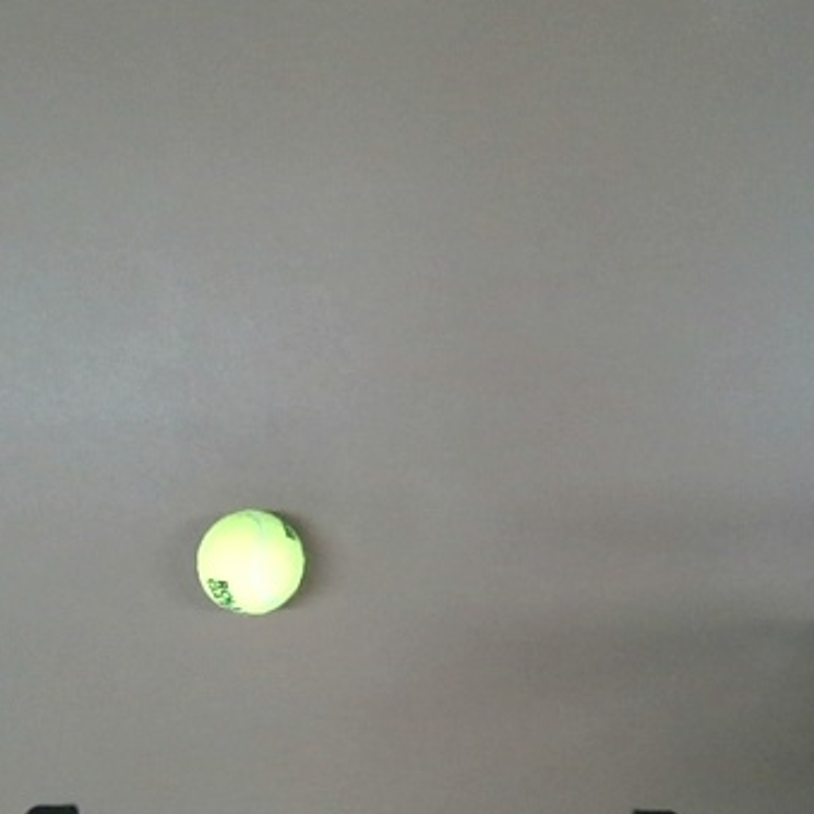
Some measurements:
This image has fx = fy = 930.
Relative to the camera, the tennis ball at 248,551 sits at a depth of 58.3 centimeters.
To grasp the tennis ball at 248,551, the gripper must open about 6.7 centimeters.
